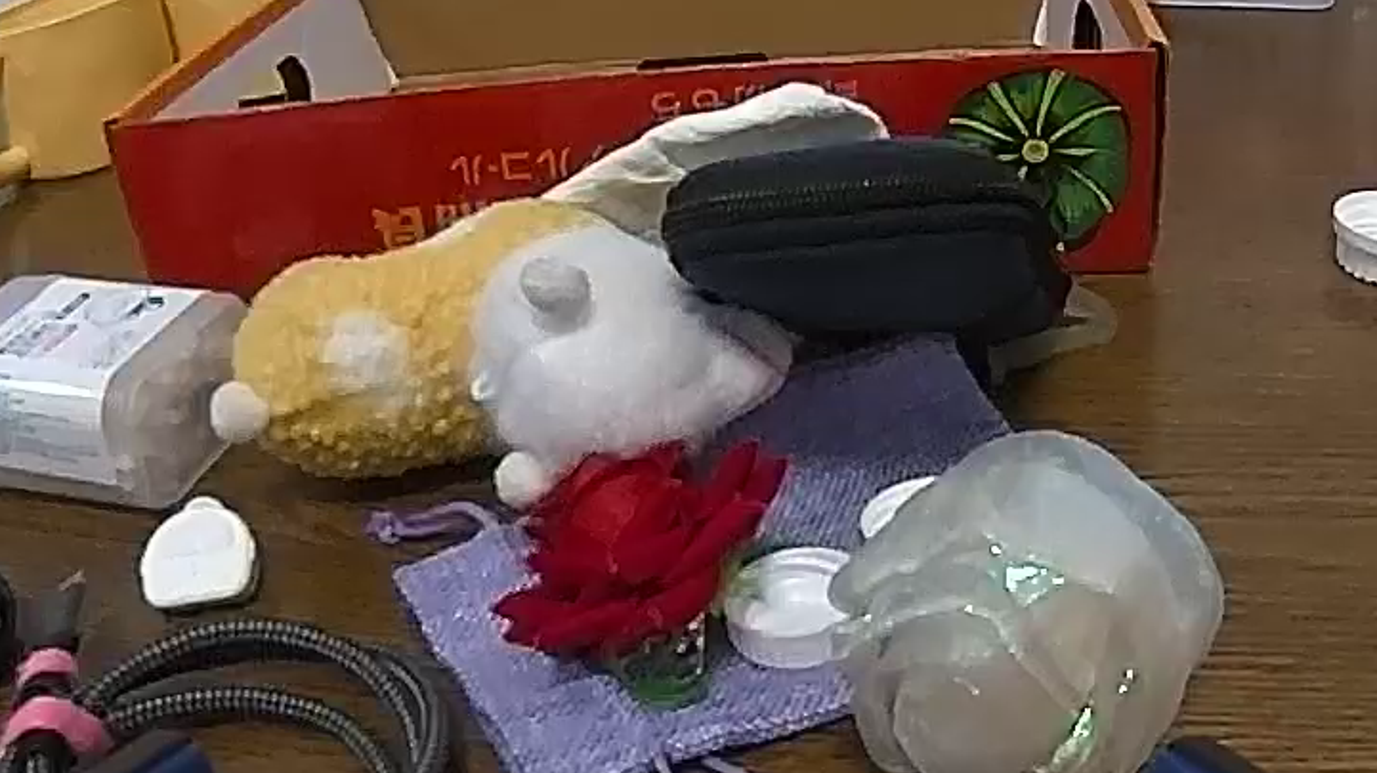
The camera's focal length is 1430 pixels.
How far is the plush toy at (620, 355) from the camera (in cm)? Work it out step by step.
True span ≈ 4.8 cm
Edges: (575, 227), (654, 448)
Span in pixels = √((654 - 575)² + (448 - 227)²) = 235 px
Depth = focal length · true span / span in pixels = 1430 · 4.8 / 235 = 29.2 cm
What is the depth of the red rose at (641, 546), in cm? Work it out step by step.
True span ≈ 3.9 cm
Edges: (541, 496), (722, 587)
Span in pixels = √((722 - 541)² + (587 - 496)²) = 203 px
Depth = focal length · true span / span in pixels = 1430 · 3.9 / 203 = 27.5 cm
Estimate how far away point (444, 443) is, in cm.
33.1
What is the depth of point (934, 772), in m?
0.22
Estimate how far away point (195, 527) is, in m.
0.32
